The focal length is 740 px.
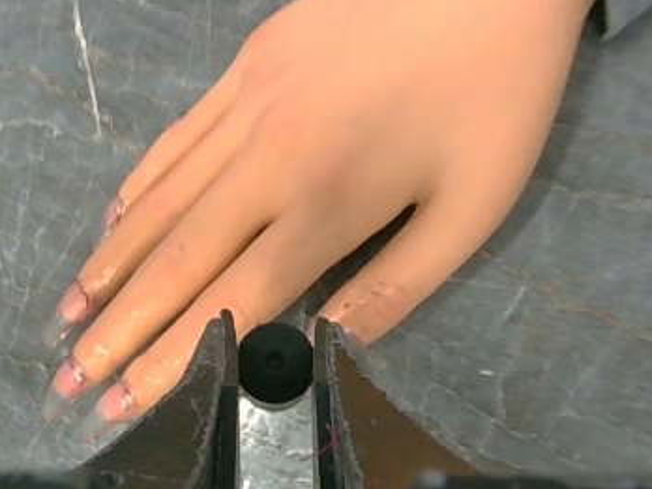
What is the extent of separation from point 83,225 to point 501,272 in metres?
0.129

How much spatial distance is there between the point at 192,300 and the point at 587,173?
111 millimetres

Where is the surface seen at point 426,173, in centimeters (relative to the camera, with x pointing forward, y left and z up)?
(18.1, -2.4, 1.7)

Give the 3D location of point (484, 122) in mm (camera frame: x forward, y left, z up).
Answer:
(178, -38, 29)

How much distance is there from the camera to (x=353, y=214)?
0.599 feet

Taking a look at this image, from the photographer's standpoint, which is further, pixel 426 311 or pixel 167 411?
pixel 426 311

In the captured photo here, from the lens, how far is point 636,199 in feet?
0.637

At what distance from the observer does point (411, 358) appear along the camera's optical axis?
0.200 m

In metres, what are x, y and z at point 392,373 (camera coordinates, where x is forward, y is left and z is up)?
(0.200, -0.018, -0.035)

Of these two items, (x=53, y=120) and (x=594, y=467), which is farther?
(x=53, y=120)

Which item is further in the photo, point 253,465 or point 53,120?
point 53,120

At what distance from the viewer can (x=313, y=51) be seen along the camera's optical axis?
189 millimetres

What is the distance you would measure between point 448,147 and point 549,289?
0.048 meters

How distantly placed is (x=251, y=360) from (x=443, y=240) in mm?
73

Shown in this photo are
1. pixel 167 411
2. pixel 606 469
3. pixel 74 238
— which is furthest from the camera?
pixel 74 238

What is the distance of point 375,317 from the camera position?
0.187 meters

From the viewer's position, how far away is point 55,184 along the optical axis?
0.235 metres

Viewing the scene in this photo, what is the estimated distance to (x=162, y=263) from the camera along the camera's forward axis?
19.4cm

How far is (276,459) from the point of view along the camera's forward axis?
20.3 centimetres

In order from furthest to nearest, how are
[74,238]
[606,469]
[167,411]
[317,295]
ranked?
1. [74,238]
2. [317,295]
3. [606,469]
4. [167,411]

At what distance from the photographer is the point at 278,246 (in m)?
0.187

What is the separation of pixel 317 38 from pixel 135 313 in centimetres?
8.8

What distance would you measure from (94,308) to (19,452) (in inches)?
2.08
